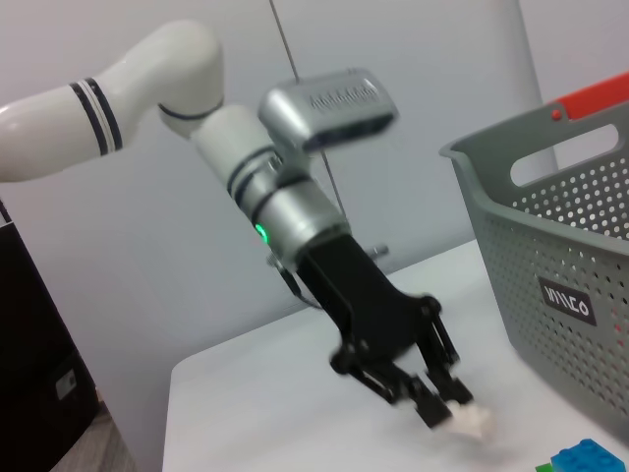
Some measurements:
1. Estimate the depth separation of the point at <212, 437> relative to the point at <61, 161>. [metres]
0.123m.
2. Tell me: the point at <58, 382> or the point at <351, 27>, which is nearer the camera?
The point at <351, 27>.
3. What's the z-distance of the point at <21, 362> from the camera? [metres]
0.814m.
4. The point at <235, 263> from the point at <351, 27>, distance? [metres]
0.327m.
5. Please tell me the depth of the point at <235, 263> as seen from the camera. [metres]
0.769m.
